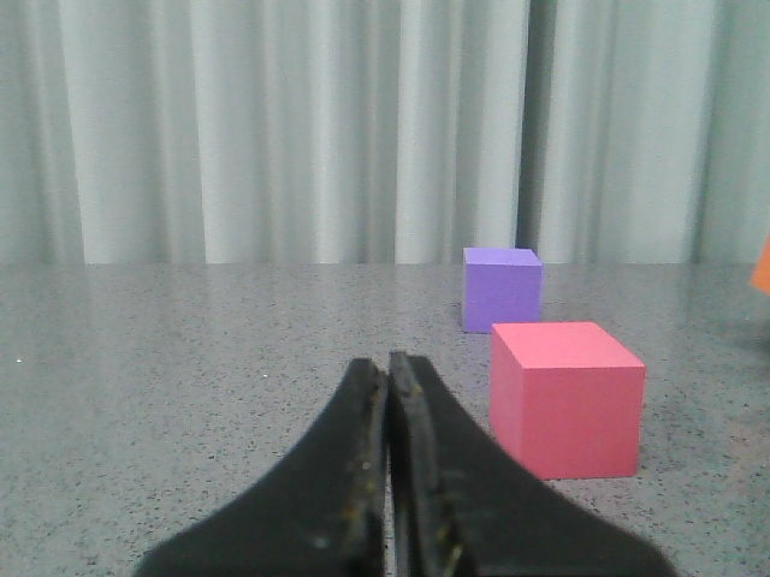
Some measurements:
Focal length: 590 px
Sorting the red-pink cube at (566, 384) and the purple cube at (503, 277) by pixel row counted from the top, largest first, which ends up first in the list: the purple cube at (503, 277) or the red-pink cube at (566, 384)?
the red-pink cube
In a y-up frame laid over the photo, is the y component of the offset vector from the red-pink cube at (566, 384) toward the purple cube at (503, 277) negative or positive?
positive
Would the NumPy slice img[:, :img.shape[1] // 2] include the purple cube at (503, 277)?
no
If the red-pink cube at (566, 384) were picked up and set down right beside the purple cube at (503, 277), would it have moved mostly toward the camera or away from the camera?
away from the camera
